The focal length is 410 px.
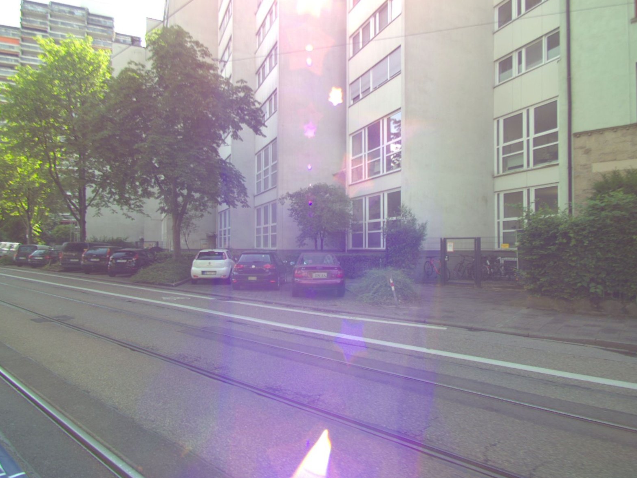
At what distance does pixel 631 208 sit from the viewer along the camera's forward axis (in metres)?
9.04

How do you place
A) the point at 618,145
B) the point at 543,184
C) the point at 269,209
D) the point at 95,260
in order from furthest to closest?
the point at 269,209 → the point at 95,260 → the point at 543,184 → the point at 618,145

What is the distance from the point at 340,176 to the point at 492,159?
8815mm

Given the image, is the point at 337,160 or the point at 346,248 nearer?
the point at 346,248

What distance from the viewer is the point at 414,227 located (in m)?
17.2

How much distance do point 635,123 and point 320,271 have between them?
1126 cm

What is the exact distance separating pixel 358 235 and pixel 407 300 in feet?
48.7

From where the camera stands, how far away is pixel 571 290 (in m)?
9.40

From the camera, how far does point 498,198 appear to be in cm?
2106

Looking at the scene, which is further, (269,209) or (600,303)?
(269,209)

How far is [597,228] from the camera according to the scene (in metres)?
9.12

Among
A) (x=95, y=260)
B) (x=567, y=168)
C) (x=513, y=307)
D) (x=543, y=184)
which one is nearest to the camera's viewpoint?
(x=513, y=307)

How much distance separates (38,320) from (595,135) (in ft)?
56.1

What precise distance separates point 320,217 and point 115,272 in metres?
10.9

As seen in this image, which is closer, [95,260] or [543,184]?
[543,184]

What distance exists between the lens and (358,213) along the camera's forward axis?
78.8 feet

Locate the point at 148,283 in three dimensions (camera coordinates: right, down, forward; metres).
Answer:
(-7.14, 1.81, 16.85)

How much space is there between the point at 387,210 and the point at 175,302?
12.3 m

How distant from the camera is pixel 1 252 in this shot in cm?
3661

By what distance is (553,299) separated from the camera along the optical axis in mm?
9653

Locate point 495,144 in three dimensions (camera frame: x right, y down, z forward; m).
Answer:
(9.11, -4.71, 21.25)

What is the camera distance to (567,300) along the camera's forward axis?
9.44 m

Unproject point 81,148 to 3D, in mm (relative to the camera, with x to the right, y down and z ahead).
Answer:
(-15490, -5734, 26106)
